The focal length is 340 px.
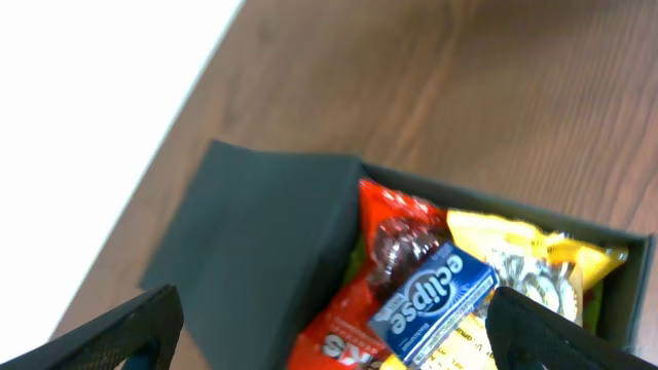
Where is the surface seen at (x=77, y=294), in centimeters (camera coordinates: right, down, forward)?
(-32.7, 14.0, 42.5)

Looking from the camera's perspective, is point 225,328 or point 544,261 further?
point 225,328

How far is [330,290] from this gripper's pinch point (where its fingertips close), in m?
0.177

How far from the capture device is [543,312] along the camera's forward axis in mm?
75

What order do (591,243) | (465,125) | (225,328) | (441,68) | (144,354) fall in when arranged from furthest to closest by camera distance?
1. (441,68)
2. (465,125)
3. (225,328)
4. (591,243)
5. (144,354)

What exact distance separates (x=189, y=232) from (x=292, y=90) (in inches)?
8.35

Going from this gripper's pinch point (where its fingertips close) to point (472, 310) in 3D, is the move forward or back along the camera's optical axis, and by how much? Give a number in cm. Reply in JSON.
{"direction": "forward", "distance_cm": 10.2}

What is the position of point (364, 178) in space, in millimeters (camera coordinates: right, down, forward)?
(26, -6, 267)

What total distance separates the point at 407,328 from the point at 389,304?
1.9cm

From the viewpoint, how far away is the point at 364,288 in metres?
0.233

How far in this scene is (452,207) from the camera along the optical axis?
0.250m

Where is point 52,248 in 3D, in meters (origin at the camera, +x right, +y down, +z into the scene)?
(-0.340, 0.077, 0.403)

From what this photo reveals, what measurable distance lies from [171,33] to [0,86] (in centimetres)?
19.5

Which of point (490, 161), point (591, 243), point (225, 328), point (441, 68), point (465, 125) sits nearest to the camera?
point (591, 243)

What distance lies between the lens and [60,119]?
376 millimetres

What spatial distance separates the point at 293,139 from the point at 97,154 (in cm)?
25.2

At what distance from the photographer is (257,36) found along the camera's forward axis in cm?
47.8

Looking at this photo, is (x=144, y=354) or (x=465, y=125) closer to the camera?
(x=144, y=354)

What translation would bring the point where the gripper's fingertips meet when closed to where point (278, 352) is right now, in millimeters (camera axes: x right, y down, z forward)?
(-36, 81, 134)

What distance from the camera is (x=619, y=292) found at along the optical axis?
0.613 ft

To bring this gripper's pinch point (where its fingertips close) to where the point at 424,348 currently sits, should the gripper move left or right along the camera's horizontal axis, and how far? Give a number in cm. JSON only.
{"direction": "right", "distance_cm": 5.4}

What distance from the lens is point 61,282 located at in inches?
16.54

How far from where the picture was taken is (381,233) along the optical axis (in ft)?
0.797

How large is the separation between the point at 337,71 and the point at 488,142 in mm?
193

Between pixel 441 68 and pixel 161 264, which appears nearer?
pixel 441 68

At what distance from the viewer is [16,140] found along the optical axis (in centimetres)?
35.1

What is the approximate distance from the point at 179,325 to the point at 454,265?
163 millimetres
